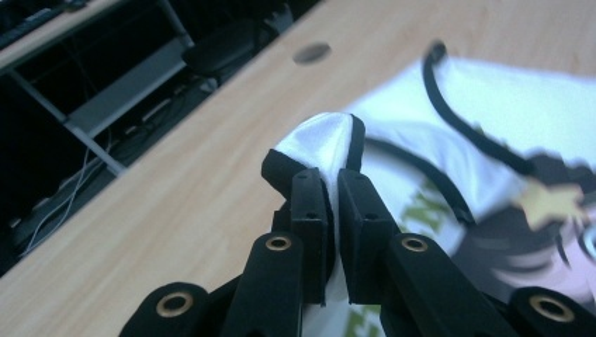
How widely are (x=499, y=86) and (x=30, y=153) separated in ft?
6.514

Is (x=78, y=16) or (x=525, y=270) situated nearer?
(x=525, y=270)

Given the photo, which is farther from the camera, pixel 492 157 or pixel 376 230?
pixel 492 157

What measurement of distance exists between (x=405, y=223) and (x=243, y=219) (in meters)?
0.121

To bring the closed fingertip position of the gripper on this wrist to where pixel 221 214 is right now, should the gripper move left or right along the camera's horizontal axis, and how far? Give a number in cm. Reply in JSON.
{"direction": "left", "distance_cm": 7.3}

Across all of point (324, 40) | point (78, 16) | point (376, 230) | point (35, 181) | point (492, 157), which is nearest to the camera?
point (376, 230)

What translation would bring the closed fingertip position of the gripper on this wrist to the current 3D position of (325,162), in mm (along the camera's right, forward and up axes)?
(-1, -21, 10)

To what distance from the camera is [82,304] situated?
0.776 feet

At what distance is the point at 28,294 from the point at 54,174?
1764 mm

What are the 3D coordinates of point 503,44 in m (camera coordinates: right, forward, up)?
(0.193, 0.284, 0.117)

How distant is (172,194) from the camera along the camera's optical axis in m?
0.292

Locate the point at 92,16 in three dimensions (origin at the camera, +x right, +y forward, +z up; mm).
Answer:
(-743, 1091, 552)

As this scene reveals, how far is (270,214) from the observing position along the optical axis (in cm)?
23.6

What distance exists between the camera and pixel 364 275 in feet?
0.226

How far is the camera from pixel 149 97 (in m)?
1.896

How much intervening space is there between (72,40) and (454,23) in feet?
5.700

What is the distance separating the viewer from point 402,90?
10.32 inches

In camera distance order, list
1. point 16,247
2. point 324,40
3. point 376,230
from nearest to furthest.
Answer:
point 376,230 → point 324,40 → point 16,247

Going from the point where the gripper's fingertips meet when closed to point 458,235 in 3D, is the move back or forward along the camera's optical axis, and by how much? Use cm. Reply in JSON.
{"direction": "forward", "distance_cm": 6.3}

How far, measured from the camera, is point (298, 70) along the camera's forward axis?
370 mm

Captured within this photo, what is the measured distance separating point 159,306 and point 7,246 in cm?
201.4

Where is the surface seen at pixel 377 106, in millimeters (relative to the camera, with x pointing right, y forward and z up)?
(67, 257, 53)

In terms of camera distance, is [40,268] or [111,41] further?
[111,41]

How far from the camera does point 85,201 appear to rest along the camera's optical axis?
1.565 metres

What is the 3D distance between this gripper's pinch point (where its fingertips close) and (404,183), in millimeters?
118

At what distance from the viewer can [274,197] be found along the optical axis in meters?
0.246

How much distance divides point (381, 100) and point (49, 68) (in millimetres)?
1759
